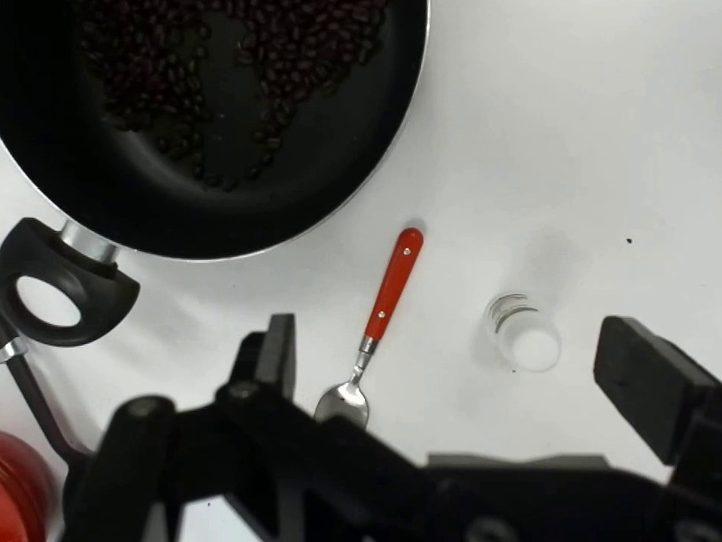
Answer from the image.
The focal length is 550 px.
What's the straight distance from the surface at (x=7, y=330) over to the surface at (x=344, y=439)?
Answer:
Around 45.4 cm, point to point.
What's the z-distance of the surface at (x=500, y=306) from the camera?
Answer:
The depth is 38.6 cm.
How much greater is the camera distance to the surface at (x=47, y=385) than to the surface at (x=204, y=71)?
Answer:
7.6 cm behind.
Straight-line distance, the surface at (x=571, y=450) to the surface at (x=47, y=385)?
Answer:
I get 43.2 cm.
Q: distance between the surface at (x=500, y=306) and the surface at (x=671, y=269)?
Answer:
About 11.8 cm.
